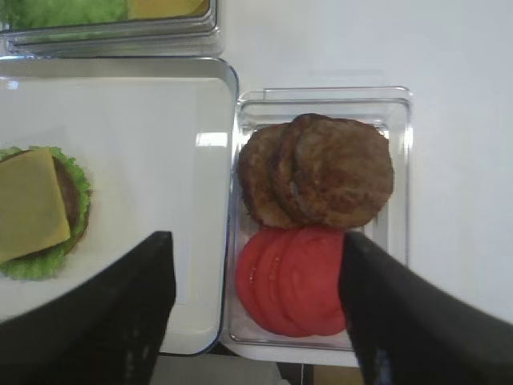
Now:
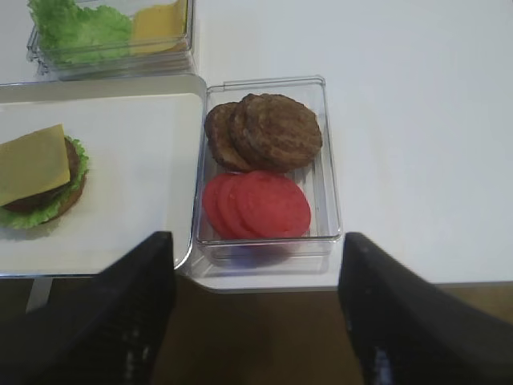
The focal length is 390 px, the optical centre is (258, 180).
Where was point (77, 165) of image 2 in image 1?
[76, 204]
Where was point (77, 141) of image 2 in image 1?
[72, 160]
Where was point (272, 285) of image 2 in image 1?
[317, 364]
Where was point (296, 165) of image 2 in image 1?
[357, 226]
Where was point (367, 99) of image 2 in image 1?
[462, 104]
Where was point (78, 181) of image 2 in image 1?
[81, 222]
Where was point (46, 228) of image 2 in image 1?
[52, 266]
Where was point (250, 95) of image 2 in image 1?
[302, 119]
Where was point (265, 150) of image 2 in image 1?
[319, 219]
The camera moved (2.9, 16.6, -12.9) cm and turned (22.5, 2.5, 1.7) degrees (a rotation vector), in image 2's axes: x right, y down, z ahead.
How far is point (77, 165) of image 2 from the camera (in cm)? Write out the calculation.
Match in image 1: (76, 204)
Lens distortion: small
With the camera's turn undone = (76, 204) rotated by (-22.5, -2.5, -1.7) degrees = (35, 380)
Shift in y = 380 - 165 = 215 px
Pixels from centre = 380 - 180 = 200 px
Depth = (focal length · move down - pixels from centre · move ahead) / shift = (390 · 16.6 - 200 · (-12.9)) / 215 = (6474 - (-2580)) / 215 = 9054 / 215 = 42.1 cm
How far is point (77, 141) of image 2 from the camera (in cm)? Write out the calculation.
Match in image 1: (72, 160)
Lens distortion: small
With the camera's turn undone = (72, 160) rotated by (-22.5, -2.5, -1.7) degrees = (40, 327)
Shift in y = 327 - 141 = 186 px
Pixels from centre = 327 - 180 = 147 px
Depth = (focal length · move down - pixels from centre · move ahead) / shift = (390 · 16.6 - 147 · (-12.9)) / 186 = (6474 - (-1896.3)) / 186 = 8370.3 / 186 = 45.0 cm
